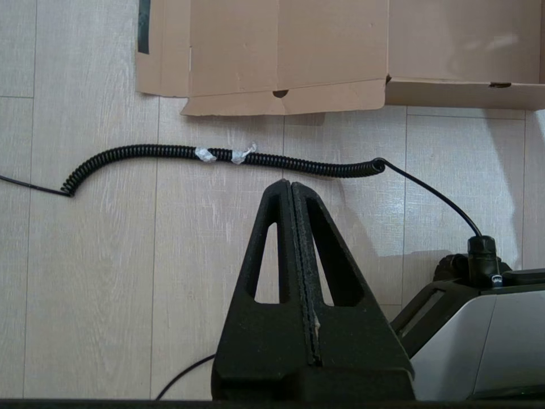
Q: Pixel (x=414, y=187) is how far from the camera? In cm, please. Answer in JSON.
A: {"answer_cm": 63}
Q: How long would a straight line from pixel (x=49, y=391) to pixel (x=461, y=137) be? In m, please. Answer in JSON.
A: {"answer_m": 0.81}
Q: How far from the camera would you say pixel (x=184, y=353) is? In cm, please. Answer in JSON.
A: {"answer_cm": 60}
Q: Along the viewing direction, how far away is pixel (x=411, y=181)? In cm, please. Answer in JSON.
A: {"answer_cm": 63}
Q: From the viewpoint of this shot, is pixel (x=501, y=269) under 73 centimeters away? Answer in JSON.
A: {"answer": true}
